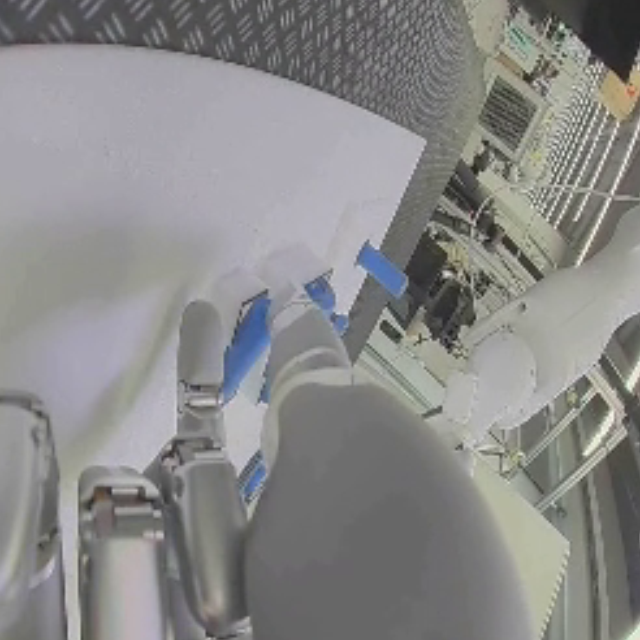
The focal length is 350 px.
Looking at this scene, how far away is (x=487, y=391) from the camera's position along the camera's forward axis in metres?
0.40

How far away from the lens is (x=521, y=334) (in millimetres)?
413

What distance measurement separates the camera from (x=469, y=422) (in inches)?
15.72

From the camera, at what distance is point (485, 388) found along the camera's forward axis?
1.304 ft

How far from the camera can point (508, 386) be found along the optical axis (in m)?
0.39
